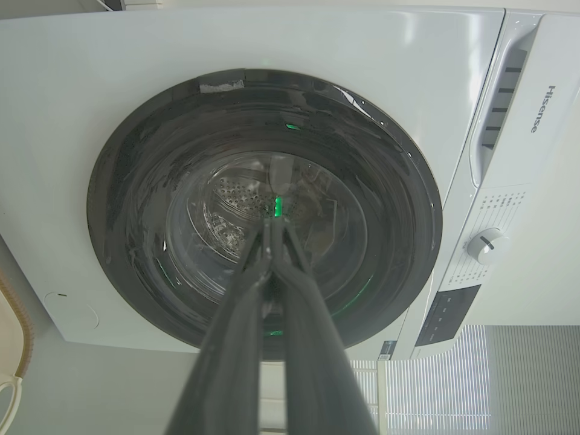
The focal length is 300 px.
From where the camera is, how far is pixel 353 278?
0.479 meters

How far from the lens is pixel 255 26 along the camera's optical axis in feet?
0.990

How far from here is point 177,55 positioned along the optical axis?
0.317m

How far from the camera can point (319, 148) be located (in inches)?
14.03

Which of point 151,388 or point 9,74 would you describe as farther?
point 151,388

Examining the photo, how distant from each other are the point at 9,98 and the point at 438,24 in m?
0.524

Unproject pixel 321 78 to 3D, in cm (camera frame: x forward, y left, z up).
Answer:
(31.8, -3.4, 15.2)

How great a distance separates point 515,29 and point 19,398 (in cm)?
76.1

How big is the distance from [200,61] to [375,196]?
0.875 feet

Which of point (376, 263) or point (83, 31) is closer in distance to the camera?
point (83, 31)

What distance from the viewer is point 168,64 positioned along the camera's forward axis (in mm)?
322

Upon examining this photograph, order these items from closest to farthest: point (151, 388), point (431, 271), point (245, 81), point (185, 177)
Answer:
1. point (245, 81)
2. point (185, 177)
3. point (431, 271)
4. point (151, 388)

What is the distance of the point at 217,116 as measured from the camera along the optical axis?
0.327 metres

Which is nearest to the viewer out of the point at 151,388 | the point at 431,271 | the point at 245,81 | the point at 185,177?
the point at 245,81

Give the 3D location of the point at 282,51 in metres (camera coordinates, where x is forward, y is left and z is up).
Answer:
(0.311, 0.008, 0.180)

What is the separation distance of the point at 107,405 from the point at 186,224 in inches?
27.54

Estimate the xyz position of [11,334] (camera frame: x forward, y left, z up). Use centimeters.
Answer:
(39.2, 39.5, -16.7)

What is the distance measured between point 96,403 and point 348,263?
783mm

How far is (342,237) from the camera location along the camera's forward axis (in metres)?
0.463

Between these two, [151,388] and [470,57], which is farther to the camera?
[151,388]

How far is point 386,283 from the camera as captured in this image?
0.462 meters

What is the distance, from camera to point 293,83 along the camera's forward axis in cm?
30.9

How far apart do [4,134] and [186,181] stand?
0.863ft
